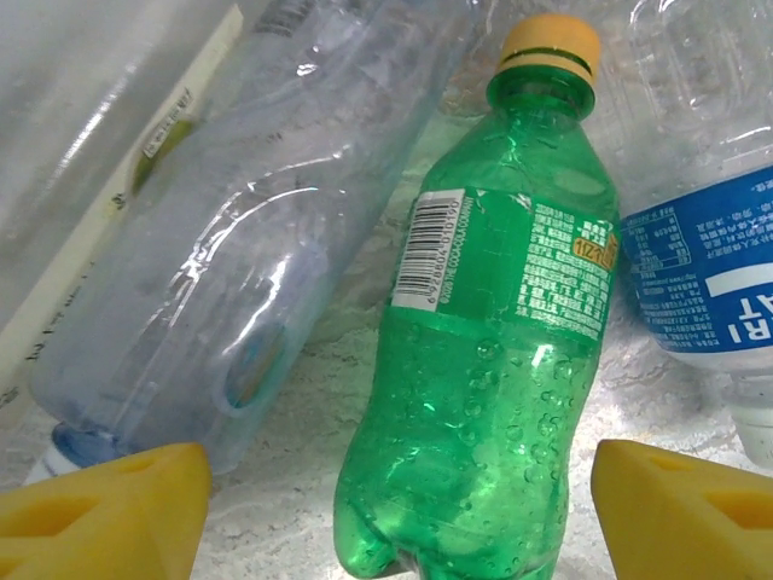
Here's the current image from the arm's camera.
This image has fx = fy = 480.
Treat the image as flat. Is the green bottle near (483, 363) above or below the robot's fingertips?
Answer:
above
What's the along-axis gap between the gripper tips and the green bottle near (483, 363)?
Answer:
approximately 2.2 cm
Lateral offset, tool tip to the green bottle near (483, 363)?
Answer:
right: 1.9 cm
